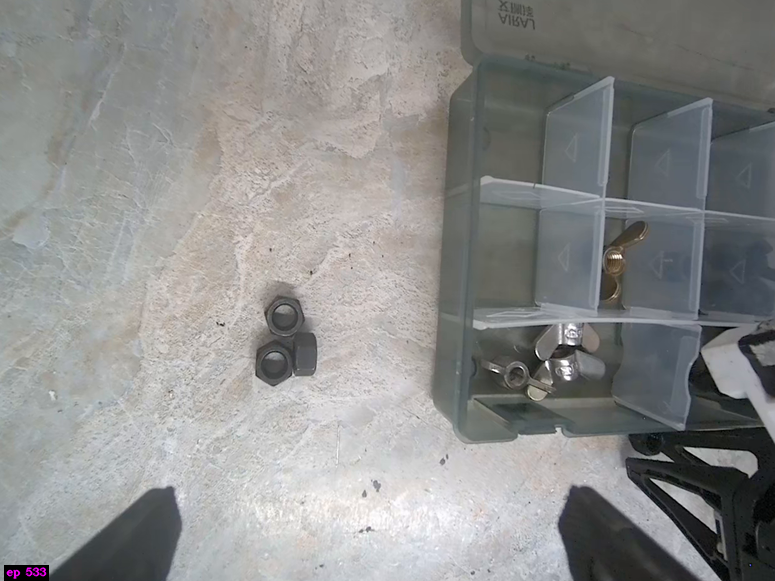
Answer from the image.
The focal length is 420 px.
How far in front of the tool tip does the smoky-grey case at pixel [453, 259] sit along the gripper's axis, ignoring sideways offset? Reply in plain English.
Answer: In the pointing direction, the distance still to close between the jaws and the smoky-grey case at pixel [453, 259] is 16.0 centimeters.
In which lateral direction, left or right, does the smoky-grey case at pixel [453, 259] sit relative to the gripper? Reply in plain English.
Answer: The lateral correction needed for the smoky-grey case at pixel [453, 259] is to the right.
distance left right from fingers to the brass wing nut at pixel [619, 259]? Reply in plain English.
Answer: Measured sideways from the fingers, the position of the brass wing nut at pixel [619, 259] is 18.1 centimeters to the right.
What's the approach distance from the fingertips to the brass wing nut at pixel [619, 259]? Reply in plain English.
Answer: The gripper's remaining advance to be level with the brass wing nut at pixel [619, 259] is 20.7 centimeters.
